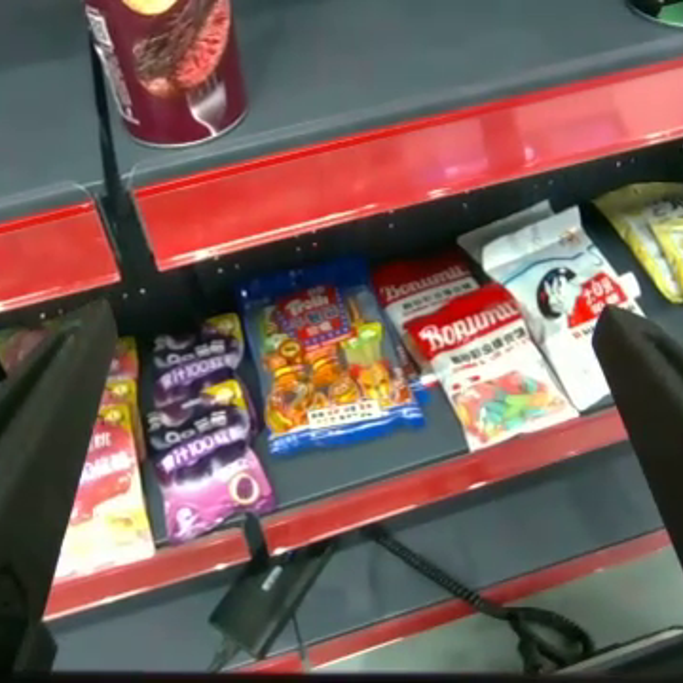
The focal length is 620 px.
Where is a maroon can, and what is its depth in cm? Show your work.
Pixel: (164, 38)
Endpoints: (106, 77), (235, 56)
Size in the image = sqrt((235 - 106)**2 + (77 - 56)**2) = 131 px
Real size ~ 5.9 cm
Distance from the camera = focal length * real size / size in the image = 620 * 5.9 / 131 = 27.9 cm
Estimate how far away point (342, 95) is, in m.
0.31
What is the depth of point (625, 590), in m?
1.03
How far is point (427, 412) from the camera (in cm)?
66.5
